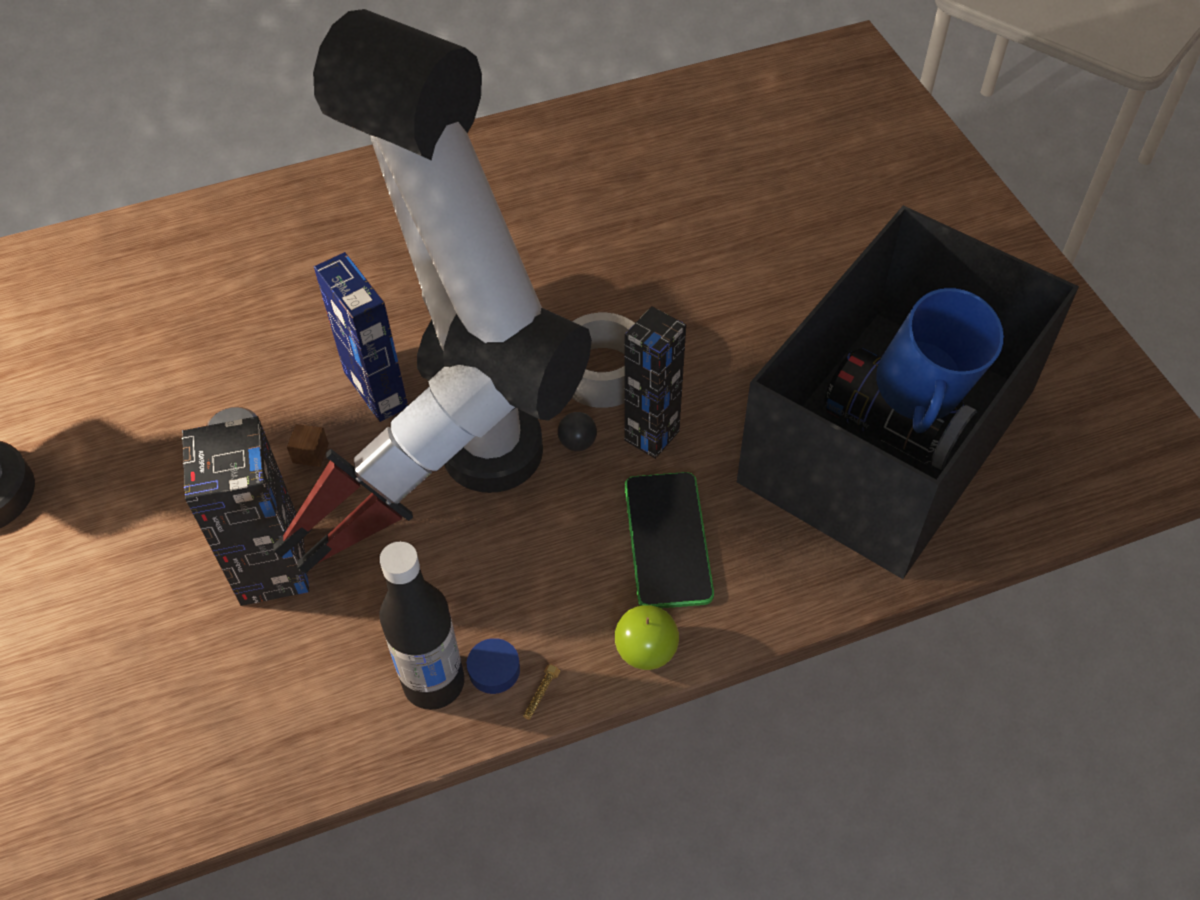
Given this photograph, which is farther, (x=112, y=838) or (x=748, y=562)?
(x=748, y=562)

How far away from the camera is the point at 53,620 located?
123.0cm

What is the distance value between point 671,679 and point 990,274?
1.783ft

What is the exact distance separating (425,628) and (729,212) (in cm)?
74.5

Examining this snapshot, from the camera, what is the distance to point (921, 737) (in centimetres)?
192.0

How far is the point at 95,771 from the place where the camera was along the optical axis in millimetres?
1138

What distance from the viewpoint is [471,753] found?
114.4cm

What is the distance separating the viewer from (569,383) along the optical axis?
39.84 inches

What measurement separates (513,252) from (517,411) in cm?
34.7

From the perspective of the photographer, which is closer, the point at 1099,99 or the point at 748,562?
the point at 748,562

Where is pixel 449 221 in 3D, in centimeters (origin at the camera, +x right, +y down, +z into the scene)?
(-11.2, -17.0, 91.9)

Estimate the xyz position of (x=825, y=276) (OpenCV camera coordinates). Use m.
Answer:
(0.272, -0.209, 1.489)

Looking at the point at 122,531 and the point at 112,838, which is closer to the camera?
the point at 112,838

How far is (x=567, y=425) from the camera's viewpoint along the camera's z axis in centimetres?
131.4

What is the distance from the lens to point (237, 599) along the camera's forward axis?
1225mm

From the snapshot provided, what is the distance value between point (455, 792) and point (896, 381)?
101.9 centimetres

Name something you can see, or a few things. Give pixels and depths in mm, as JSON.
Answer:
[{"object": "box", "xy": [242, 508], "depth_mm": 1108}]

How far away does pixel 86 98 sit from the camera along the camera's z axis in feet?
9.355
